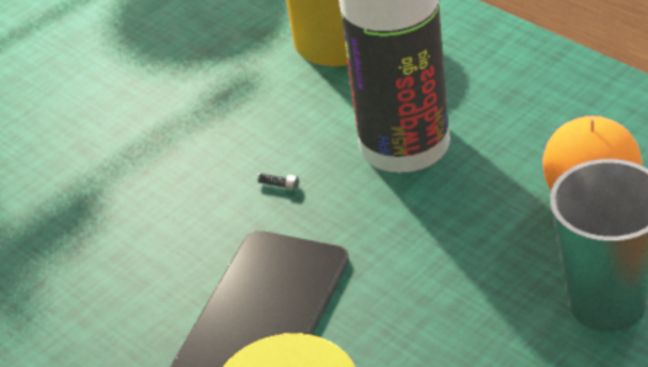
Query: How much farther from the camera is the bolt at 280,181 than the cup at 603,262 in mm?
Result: 181 millimeters
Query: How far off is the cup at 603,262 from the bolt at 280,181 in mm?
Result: 274 millimeters
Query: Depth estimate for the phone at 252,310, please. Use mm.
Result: 963 millimeters
